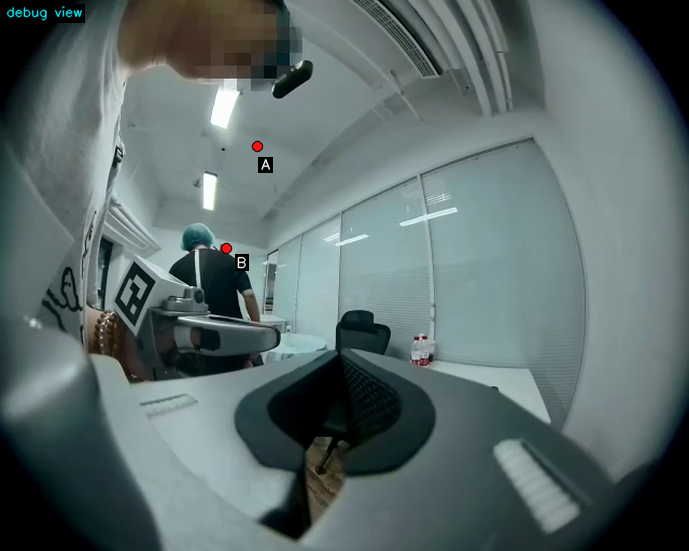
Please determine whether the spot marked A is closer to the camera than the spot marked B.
Yes.

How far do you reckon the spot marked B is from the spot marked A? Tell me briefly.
Looks like 2.97 metres.

